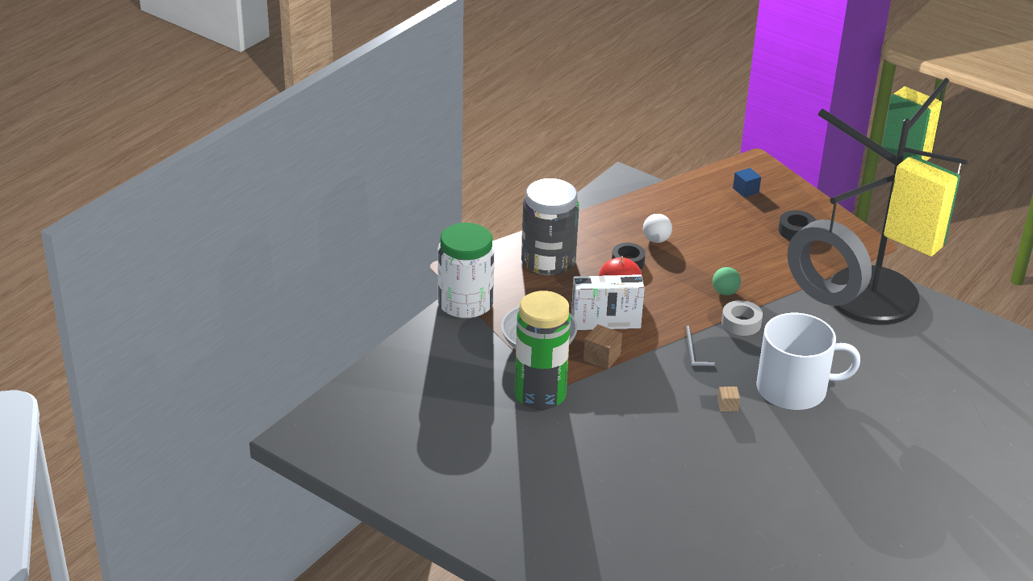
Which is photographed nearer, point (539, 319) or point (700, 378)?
point (539, 319)

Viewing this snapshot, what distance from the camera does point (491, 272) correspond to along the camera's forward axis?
7.445 feet

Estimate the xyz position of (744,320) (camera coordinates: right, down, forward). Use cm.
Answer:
(31.1, 4.1, 227.9)

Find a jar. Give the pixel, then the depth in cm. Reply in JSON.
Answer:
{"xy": [542, 349], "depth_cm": 208.2}

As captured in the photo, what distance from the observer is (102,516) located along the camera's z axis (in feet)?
7.954

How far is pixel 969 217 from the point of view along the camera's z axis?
12.806ft

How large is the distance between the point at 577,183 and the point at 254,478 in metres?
1.495

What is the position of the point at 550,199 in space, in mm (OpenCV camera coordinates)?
(48, -126, 2321)

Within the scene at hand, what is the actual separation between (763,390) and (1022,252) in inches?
65.98

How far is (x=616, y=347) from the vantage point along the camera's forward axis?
2217 mm

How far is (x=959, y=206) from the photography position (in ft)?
12.918

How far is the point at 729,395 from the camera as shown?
2146 mm

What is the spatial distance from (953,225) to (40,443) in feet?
7.170

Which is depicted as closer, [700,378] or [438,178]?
[700,378]

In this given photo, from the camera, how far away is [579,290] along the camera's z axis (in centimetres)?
224.1

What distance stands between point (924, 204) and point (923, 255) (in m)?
1.642

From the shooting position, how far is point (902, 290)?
2354mm

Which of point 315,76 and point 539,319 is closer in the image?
point 539,319
